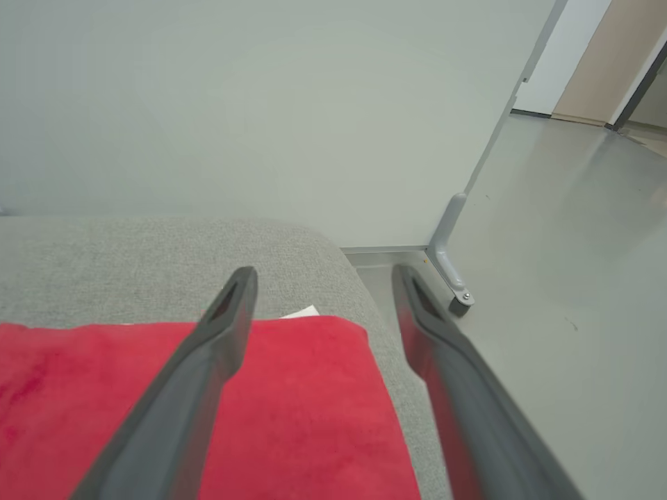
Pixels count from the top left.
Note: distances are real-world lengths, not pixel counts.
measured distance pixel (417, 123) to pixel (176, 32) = 47 cm
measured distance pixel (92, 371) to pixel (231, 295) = 11 cm
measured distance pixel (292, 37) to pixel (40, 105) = 40 cm
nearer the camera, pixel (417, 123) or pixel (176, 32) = Pixel (176, 32)
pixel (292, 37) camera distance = 53 cm
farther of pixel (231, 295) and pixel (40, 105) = Pixel (40, 105)
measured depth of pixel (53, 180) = 54 cm
